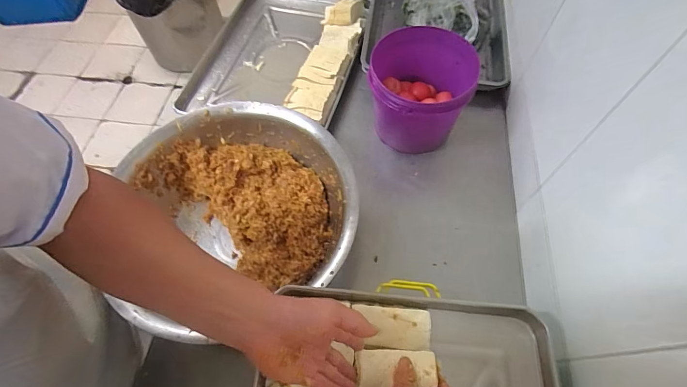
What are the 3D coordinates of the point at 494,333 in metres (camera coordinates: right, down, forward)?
(0.234, 0.216, 0.541)

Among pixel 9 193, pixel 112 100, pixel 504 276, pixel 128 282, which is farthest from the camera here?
pixel 112 100

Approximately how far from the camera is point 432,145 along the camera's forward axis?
33.11 inches

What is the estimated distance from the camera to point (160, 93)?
75.54 inches

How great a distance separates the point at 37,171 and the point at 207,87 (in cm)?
72.3

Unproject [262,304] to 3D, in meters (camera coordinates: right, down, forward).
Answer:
(-0.087, 0.118, 0.373)

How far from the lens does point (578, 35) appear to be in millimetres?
903

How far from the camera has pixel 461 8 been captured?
3.022 feet

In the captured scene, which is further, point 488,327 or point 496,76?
point 496,76

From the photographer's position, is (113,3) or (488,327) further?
(113,3)

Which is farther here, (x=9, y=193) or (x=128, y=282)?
(x=128, y=282)

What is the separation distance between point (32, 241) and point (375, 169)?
2.067 feet

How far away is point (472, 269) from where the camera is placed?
2.347ft

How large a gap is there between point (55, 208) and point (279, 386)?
0.351 meters

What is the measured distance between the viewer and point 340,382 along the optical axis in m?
0.439

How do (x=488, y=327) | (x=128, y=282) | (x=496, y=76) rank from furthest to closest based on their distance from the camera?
(x=496, y=76) > (x=488, y=327) > (x=128, y=282)

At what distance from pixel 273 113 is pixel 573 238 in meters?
0.629

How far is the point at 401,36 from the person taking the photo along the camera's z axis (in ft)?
2.610

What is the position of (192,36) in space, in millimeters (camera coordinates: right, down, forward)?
(-774, -801, 1785)

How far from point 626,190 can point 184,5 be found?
1964 millimetres

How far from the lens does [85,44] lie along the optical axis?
2.034 meters

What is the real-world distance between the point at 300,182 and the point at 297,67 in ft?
1.314

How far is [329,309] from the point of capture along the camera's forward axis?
386 mm
